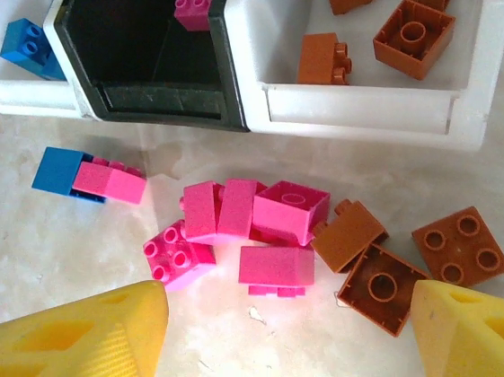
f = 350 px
With y measured downward from the top of the image, whose center has the higher y number, the blue lego at pixel (58, 166) or the pink block at pixel (178, 262)?
[A] the blue lego [B] the pink block

[B]

In the horizontal range covered by the pink block at pixel (178, 262) and the blue lego at pixel (58, 166), is the pink block at pixel (178, 262) at the left or right end?
[A] right [B] left

[A]

Which side of the blue lego at pixel (58, 166), left or right from the camera's view, is farther from the pink lego at pixel (194, 0) for a hand to reach in?
[A] right [B] left

[B]

